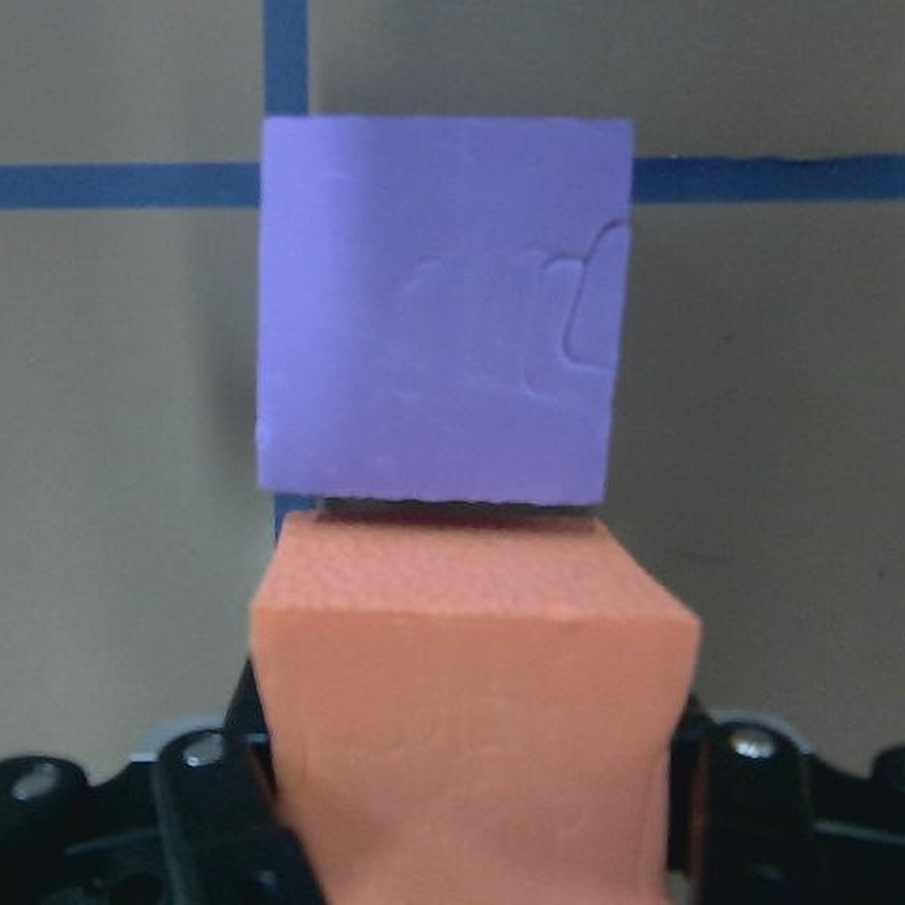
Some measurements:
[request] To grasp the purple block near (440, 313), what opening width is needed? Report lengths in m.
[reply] That'd be about 0.058 metres.
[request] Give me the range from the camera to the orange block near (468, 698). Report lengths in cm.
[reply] 11.7 centimetres, roughly.
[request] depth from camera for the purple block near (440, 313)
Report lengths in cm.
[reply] Its depth is about 14.0 centimetres.
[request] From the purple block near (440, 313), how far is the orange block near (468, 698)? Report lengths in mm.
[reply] About 59 millimetres, straight-line.
